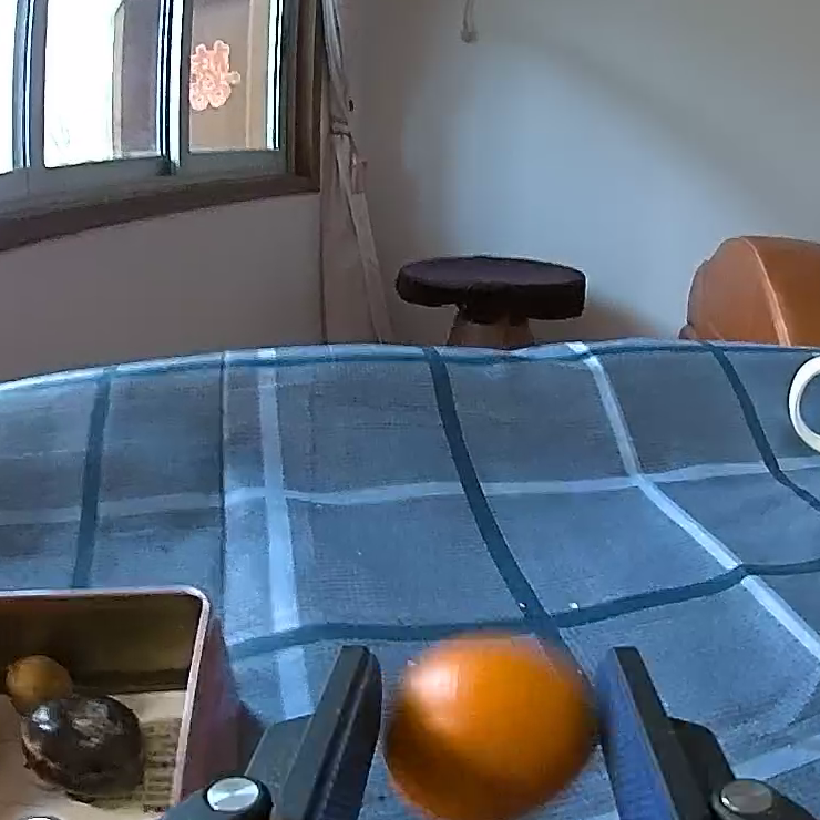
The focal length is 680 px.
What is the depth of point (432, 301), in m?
2.082
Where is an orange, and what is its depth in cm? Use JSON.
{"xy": [487, 728], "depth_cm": 9.6}
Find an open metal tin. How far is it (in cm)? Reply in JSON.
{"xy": [34, 607], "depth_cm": 20.2}
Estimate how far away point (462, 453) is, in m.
0.387
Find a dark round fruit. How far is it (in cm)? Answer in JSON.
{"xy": [83, 747], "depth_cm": 17.0}
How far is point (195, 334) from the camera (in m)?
1.731
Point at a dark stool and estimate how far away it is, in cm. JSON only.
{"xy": [491, 285], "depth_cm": 204.0}
